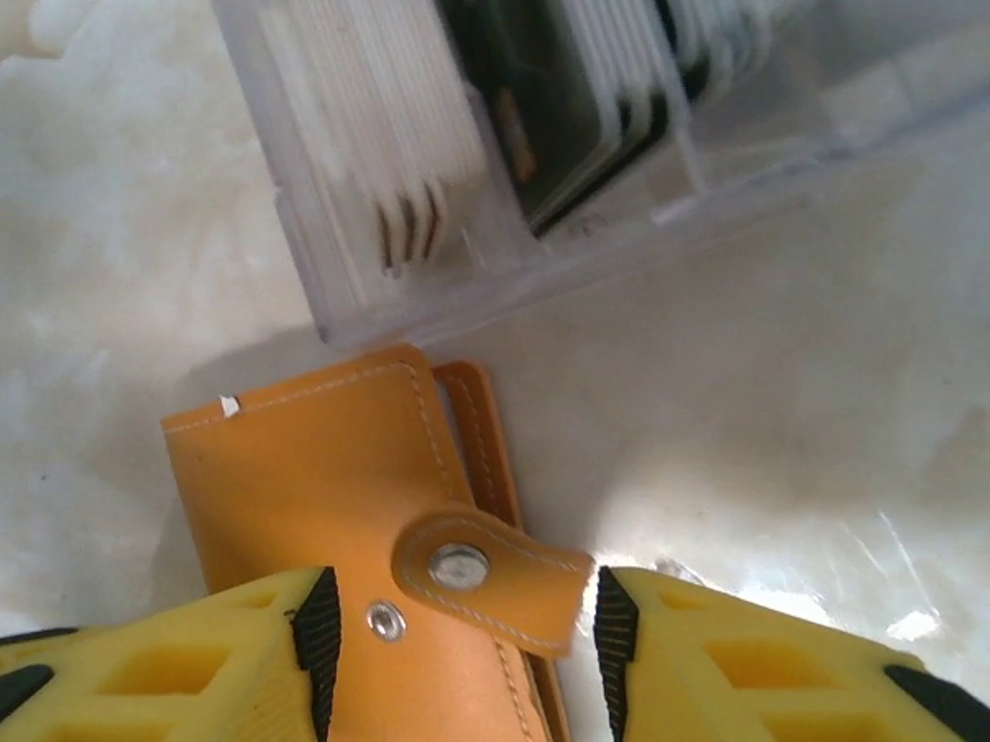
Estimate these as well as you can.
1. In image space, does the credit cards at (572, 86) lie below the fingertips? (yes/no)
no
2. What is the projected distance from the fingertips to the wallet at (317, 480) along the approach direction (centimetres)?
4 centimetres
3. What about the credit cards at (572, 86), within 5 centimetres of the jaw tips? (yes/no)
no
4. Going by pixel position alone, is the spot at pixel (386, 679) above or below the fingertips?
below
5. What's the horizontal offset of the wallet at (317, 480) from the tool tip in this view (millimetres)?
left: 30 millimetres
